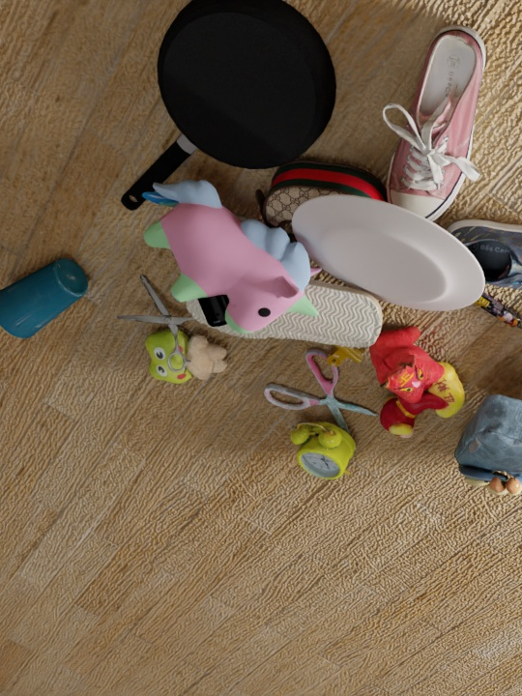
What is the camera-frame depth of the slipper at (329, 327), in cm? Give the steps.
Edge pixels: (185, 305), (384, 321)
Physical size across the view ≈ 26.4 cm
Size in the image = √((384 − 185)² + (321 − 305)²) = 200 px
Focal length ≈ 890 px
Distance = focal length × physical size / size in the image = 890 × 26.4 / 200 = 117.5 cm
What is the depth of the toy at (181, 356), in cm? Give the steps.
Edge pixels: (146, 351), (227, 363)
Physical size across the view ≈ 11.7 cm
Size in the image = √((227 − 146)² + (363 − 351)²) = 82 px
Distance = focal length × physical size / size in the image = 890 × 11.7 / 82 = 127.0 cm
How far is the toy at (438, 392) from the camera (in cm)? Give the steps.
Edge pixels: (385, 429), (458, 373)
Physical size across the view ≈ 12.7 cm
Size in the image = √((458 − 385)² + (429 − 373)²) = 92 px
Distance = focal length × physical size / size in the image = 890 × 12.7 / 92 = 122.9 cm
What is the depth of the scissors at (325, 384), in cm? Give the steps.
Edge pixels: (313, 348), (369, 415)
Physical size across the view ≈ 12.9 cm
Size in the image = √((369 − 313)² + (415 − 348)²) = 87 px
Distance = focal length × physical size / size in the image = 890 × 12.9 / 87 = 132.0 cm
